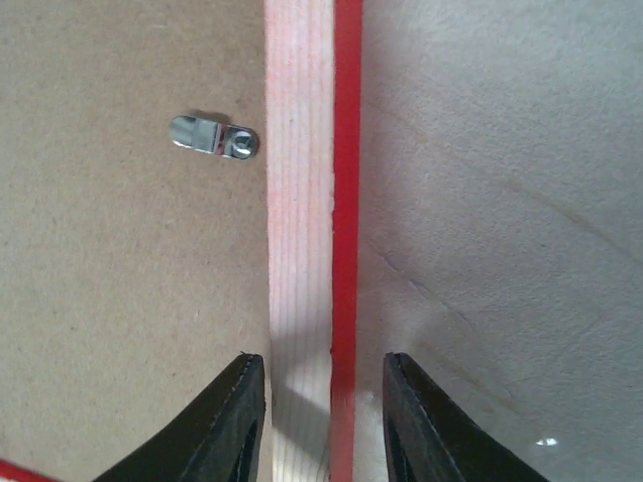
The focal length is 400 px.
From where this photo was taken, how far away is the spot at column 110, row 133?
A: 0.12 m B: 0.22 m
A
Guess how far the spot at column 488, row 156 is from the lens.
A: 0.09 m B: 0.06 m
A
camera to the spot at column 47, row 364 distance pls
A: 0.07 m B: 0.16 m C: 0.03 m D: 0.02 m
B
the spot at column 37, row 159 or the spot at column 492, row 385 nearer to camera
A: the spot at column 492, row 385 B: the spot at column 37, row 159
A
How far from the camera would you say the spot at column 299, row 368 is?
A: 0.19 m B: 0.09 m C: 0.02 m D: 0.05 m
B
